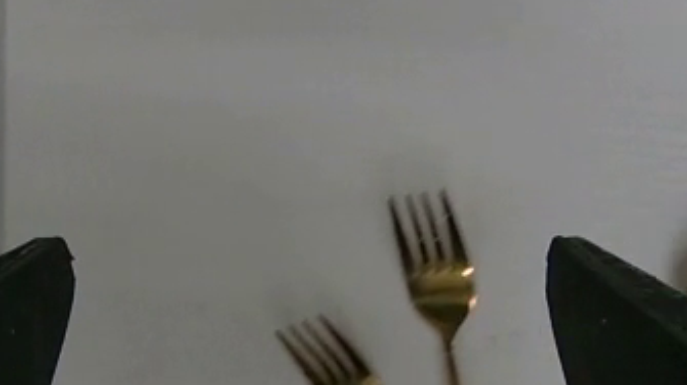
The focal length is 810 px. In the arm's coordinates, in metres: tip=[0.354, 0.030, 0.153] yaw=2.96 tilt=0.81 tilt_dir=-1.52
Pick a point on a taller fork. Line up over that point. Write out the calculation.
Taller fork: pixel (435, 257)
Spot straight below the gripper: (409, 173)
Gap right in the picture ≈ 0.010 m
Gap up in the picture ≈ -0.030 m
Picture right, in the arm's axes = (cos(yaw), sin(yaw)) = (cos(2.96), sin(2.96)) = (-0.984, 0.181)
Picture up, in the arm's axes = (-sin(yaw), cos(yaw)) = (-0.181, -0.984)
Move = gap right × picture right + gap up × picture up = 0.010 × (-0.984, 0.181) + (-0.030) × (-0.181, -0.984) = (-0.004, 0.031) m
Goal = tip + move = (0.354, 0.030) + (-0.004, 0.031) = (0.350, 0.061) m
Distance to move = √((-0.004)² + 0.031²) = 0.031 m
Lined up to begin with (within 0.02 m)? 0.031 ≥ 0.02, so no
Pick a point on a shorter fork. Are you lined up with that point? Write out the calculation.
Shorter fork: pixel (339, 371)
Spot straight below the gripper: (409, 173)
Gap right in the picture ≈ -0.027 m
Gap up in the picture ≈ -0.076 m
Picture right, in the arm's axes = (cos(yaw), sin(yaw)) = (cos(2.96), sin(2.96)) = (-0.984, 0.181)
Picture up, in the arm's axes = (-sin(yaw), cos(yaw)) = (-0.181, -0.984)
Move = gap right × picture right + gap up × picture up = -0.027 × (-0.984, 0.181) + (-0.076) × (-0.181, -0.984) = (0.040, 0.070) m
Goal = tip + move = (0.354, 0.030) + (0.040, 0.070) = (0.394, 0.100) m
Distance to move = √(0.040² + 0.070²) = 0.081 m
Lined up (within 0.02 m)? 0.081 ≥ 0.02, so no
